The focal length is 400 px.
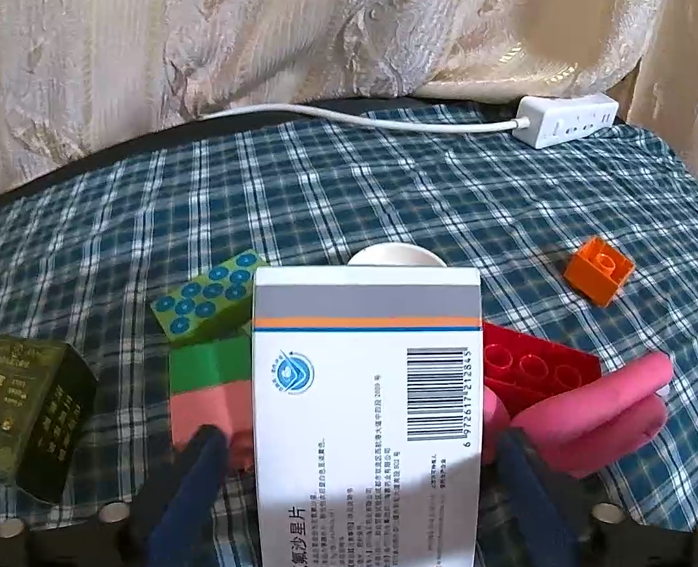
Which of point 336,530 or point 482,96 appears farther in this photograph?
point 482,96

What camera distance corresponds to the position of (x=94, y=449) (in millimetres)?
135

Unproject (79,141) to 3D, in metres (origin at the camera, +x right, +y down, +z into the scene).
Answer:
(-0.266, -0.147, 0.316)

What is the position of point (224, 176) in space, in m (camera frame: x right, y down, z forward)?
(-0.091, -0.080, 0.278)

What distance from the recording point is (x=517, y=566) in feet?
0.355

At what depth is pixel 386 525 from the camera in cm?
9.5

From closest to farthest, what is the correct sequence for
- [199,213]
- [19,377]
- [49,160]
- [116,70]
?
[19,377]
[199,213]
[116,70]
[49,160]

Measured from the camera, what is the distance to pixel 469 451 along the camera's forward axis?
0.100m

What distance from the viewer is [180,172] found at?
28.8 centimetres

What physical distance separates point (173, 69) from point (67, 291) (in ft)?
0.703

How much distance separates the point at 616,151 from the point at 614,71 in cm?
10.5

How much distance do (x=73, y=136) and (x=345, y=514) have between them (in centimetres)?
40.3

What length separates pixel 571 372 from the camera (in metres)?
0.143

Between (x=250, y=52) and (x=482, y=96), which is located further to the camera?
(x=482, y=96)

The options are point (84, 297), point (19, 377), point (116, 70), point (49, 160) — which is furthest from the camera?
point (49, 160)

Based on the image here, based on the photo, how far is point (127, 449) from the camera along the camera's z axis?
137 millimetres

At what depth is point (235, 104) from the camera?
1.154ft

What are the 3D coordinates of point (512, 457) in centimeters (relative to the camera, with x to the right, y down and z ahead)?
(4.3, 4.5, 9.1)

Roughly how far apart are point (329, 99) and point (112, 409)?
0.327 m

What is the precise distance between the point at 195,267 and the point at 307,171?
0.372ft

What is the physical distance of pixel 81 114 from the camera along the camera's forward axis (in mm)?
296

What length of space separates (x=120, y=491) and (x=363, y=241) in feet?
0.581
